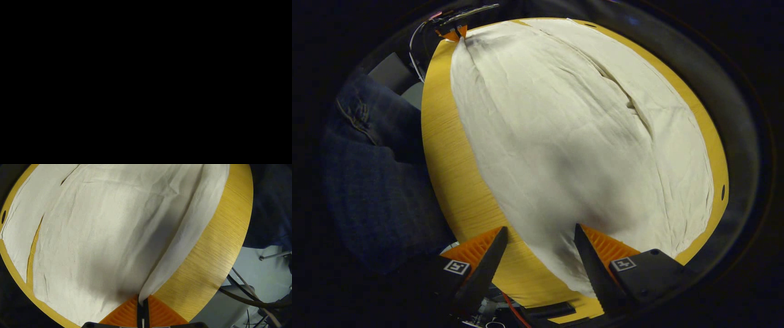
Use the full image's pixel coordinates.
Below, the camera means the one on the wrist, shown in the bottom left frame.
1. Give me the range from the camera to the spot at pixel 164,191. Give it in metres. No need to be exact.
Close to 0.12 metres.
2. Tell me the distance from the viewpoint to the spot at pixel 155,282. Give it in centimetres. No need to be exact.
Its depth is about 12 centimetres.
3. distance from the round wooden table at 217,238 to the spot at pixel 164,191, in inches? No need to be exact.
Somewhere around 3 inches.
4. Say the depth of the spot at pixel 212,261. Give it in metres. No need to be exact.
Its depth is about 0.12 metres.
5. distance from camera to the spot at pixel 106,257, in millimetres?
The camera is 127 millimetres from the spot at pixel 106,257.
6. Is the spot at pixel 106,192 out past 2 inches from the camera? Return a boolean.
true
